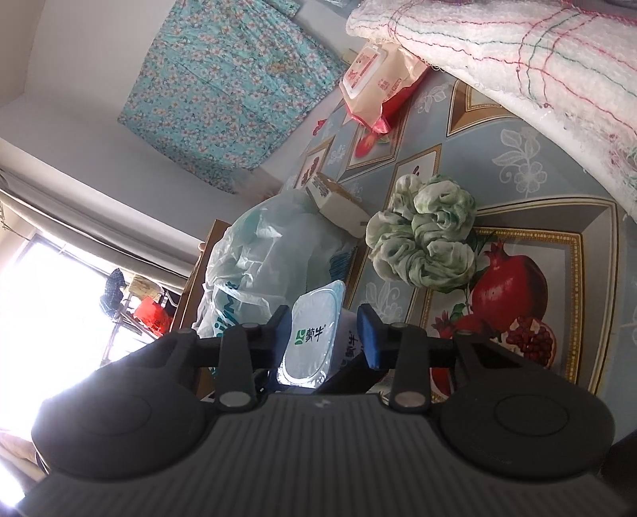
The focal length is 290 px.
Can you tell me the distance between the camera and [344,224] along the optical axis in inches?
10.95

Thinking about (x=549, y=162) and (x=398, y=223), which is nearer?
(x=549, y=162)

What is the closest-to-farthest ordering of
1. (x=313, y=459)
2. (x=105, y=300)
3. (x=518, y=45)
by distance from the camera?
(x=313, y=459) → (x=518, y=45) → (x=105, y=300)

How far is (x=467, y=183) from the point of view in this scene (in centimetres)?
18.8

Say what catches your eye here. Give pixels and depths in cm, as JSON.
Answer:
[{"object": "scrunchie", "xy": [424, 234], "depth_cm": 17.3}, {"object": "tabletop", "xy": [516, 159], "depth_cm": 15.2}]

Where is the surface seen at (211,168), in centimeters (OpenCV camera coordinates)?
(-83.1, -59.3, 207.3)

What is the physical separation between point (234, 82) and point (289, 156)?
66.9 centimetres

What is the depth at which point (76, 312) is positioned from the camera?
2.16 meters

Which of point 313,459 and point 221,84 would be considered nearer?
point 313,459

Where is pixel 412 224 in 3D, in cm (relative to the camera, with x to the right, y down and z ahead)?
(5.7, -1.4, 18.0)

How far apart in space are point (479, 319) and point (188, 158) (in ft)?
7.46

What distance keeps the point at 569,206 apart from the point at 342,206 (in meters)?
0.19

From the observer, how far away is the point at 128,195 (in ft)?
5.20

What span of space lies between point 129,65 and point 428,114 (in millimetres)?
2207

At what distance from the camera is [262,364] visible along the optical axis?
3.59 inches

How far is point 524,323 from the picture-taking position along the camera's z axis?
11.5 cm

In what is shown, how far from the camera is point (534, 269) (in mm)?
121

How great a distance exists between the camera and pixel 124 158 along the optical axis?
1.70 metres
